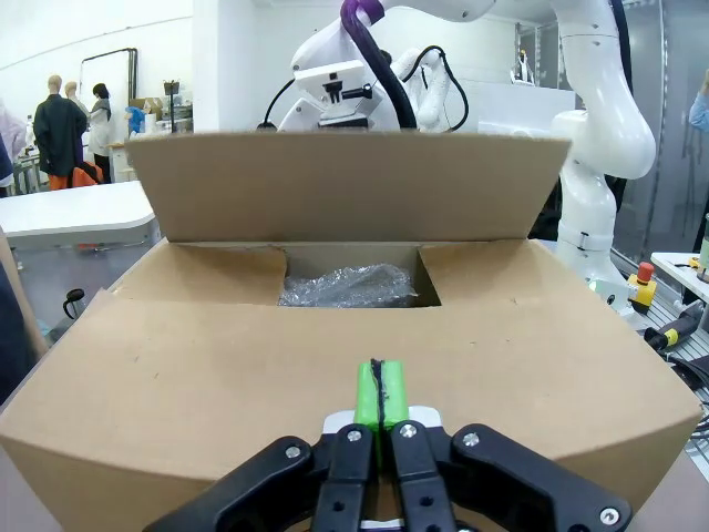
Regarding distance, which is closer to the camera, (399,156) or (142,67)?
(399,156)

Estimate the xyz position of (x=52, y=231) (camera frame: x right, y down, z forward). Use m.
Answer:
(-0.770, -0.104, 0.821)

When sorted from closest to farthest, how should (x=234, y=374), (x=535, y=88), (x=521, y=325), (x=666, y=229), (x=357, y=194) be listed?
(x=234, y=374) < (x=521, y=325) < (x=357, y=194) < (x=535, y=88) < (x=666, y=229)

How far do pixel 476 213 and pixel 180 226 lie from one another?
10.10 inches

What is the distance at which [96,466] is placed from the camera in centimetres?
12.7

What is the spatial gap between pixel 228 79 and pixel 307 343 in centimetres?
429.2

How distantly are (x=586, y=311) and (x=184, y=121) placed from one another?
5.12 meters

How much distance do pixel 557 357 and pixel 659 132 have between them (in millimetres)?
3821

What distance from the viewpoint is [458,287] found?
0.27 meters

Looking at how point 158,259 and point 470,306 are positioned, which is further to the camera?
point 158,259

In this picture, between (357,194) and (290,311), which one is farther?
(357,194)

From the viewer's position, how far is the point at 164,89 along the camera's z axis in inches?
189.21

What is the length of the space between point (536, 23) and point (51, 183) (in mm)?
6521

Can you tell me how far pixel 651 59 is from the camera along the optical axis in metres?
2.45

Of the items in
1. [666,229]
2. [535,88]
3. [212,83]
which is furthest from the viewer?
[212,83]

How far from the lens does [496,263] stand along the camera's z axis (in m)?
0.31

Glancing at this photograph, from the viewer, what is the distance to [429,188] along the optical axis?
30.5 centimetres

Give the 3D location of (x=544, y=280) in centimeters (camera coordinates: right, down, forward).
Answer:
(14.5, 0.7, 28.1)

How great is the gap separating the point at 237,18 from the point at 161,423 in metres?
4.65

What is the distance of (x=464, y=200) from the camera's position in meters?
0.32

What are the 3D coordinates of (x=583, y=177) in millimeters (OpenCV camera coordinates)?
(416, -169, 628)

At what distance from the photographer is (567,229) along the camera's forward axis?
2.217ft

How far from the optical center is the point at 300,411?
0.15 metres
